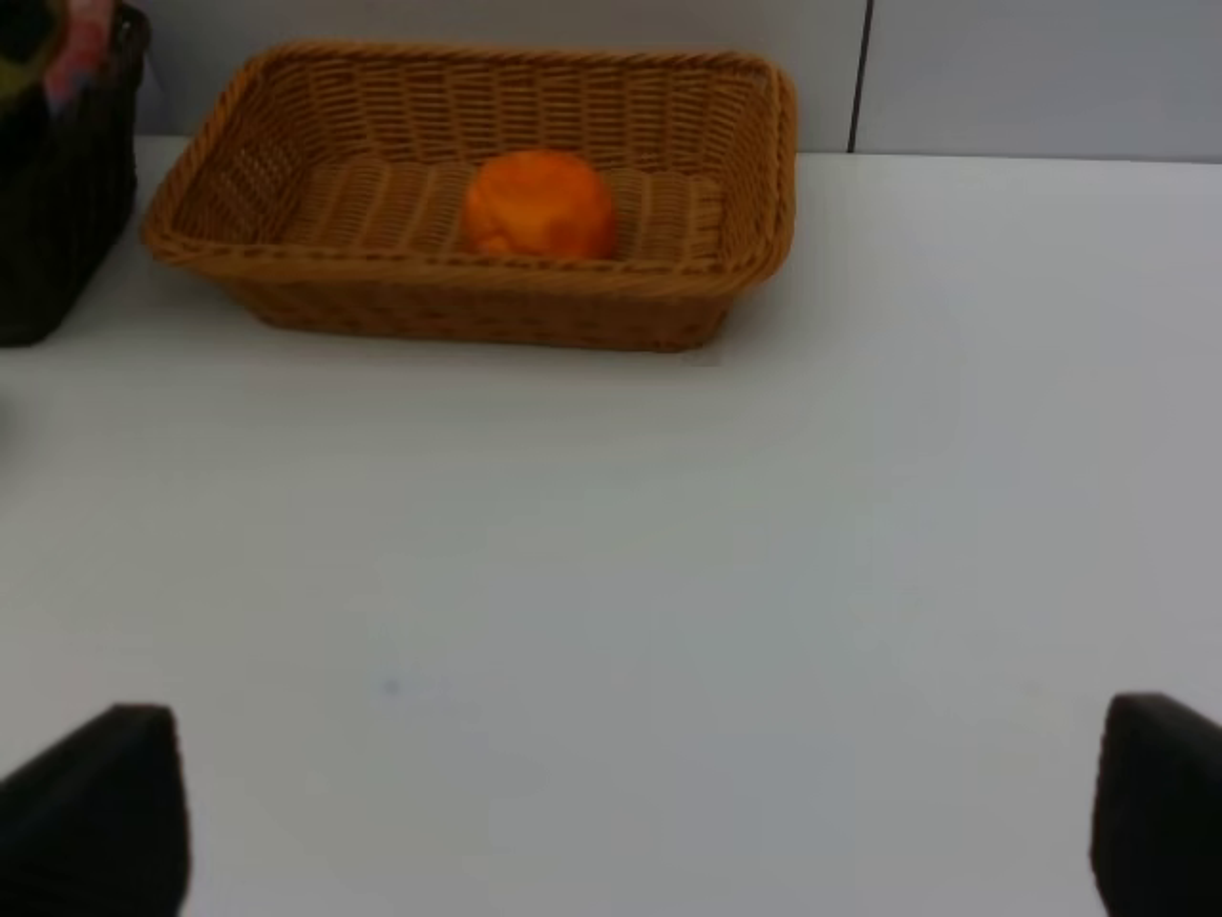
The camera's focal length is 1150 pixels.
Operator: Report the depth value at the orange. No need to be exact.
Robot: About 53 cm
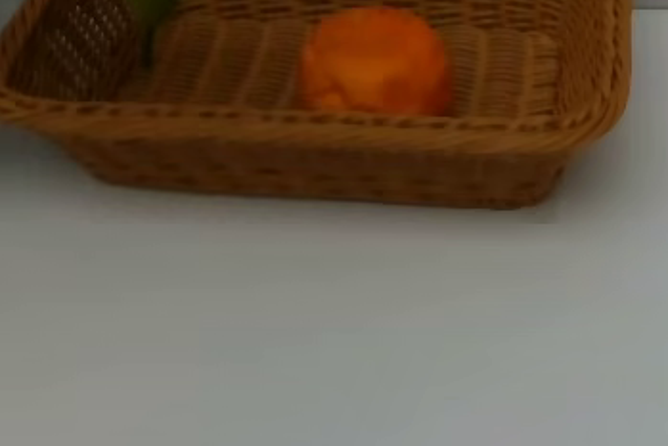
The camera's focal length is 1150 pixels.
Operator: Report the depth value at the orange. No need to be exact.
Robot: About 53 cm
